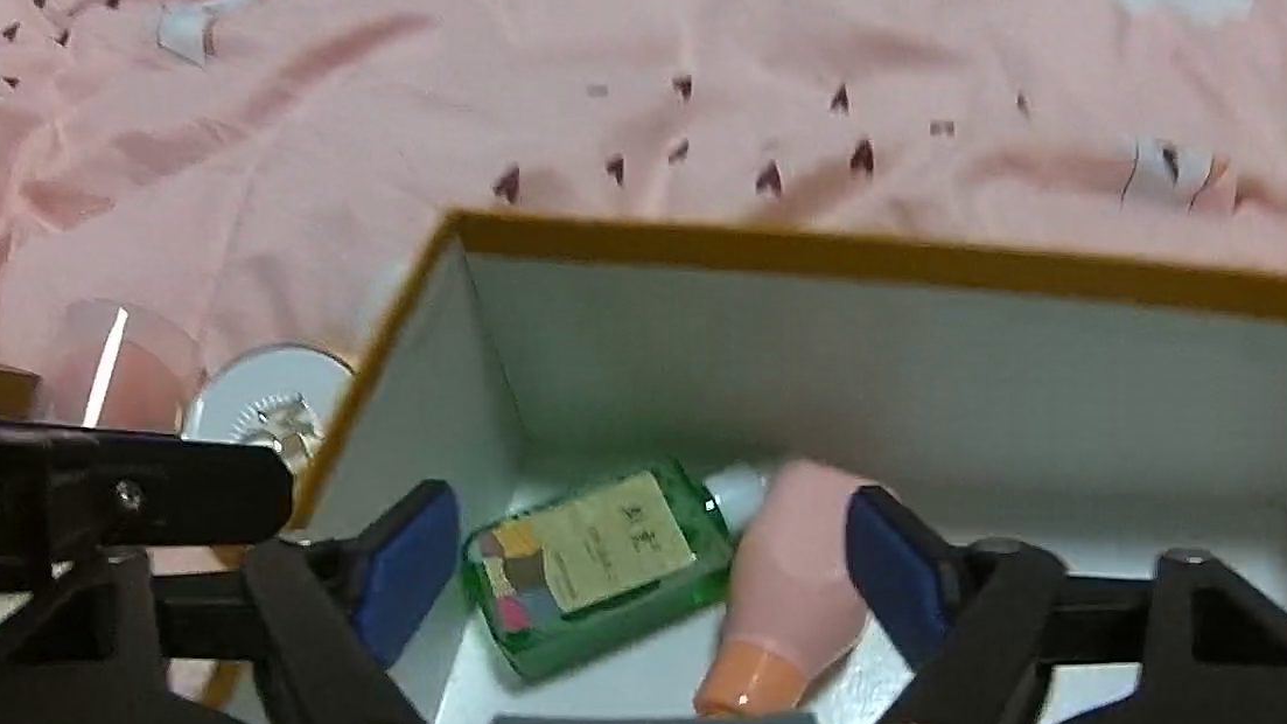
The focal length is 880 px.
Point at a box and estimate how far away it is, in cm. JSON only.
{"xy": [1112, 413], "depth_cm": 24.2}
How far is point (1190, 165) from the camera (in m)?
0.337
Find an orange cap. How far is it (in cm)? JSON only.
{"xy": [749, 682], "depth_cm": 21.8}
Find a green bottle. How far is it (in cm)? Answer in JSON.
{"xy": [574, 577], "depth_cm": 25.4}
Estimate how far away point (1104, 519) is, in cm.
26.7
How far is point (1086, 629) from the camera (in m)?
0.080
